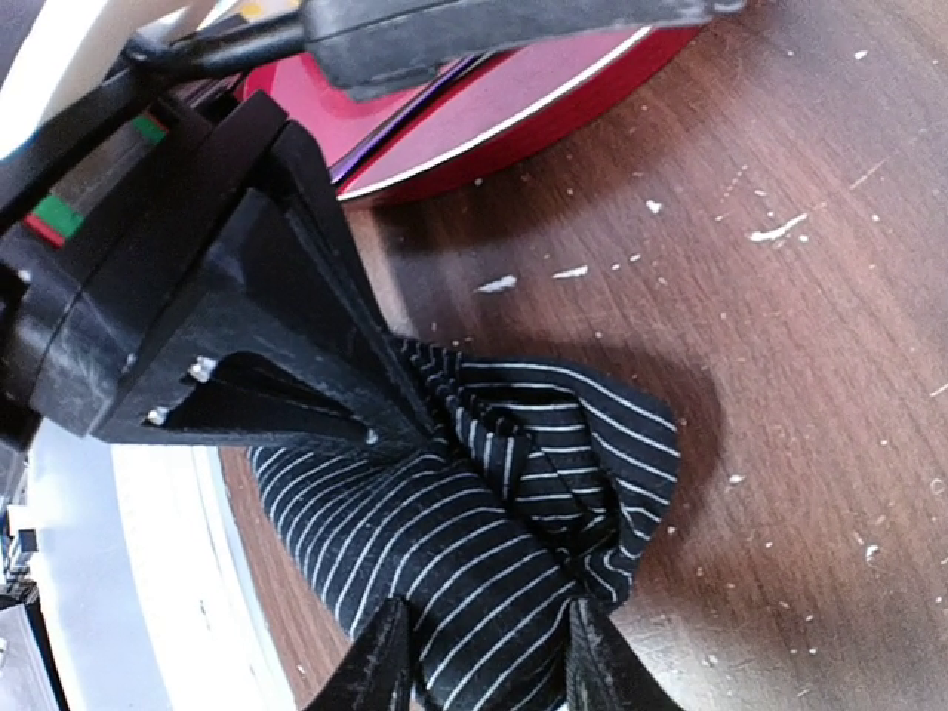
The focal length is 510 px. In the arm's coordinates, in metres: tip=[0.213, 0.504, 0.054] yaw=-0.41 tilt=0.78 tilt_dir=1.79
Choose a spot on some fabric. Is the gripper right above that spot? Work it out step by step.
Fabric: at (531, 504)
Spot straight below the gripper: (488, 623)
Error right in the image ≈ -0.001 m
Error up in the image ≈ 0.022 m
Image right, in the arm's axes = (cos(yaw), sin(yaw)) = (cos(-0.41), sin(-0.41)) = (0.917, -0.399)
Image up, in the arm's axes = (-sin(yaw), cos(yaw)) = (0.399, 0.917)
Move = error right · image right + error up · image up = -0.001 · (0.917, -0.399) + 0.022 · (0.399, 0.917) = (0.008, 0.021) m
Target = tip + move = (0.213, 0.504) + (0.008, 0.021) = (0.221, 0.525) m
Distance to move = √(0.008² + 0.021²) = 0.022 m
Lined up (within 0.02 m)? 0.022 ≥ 0.02, so no
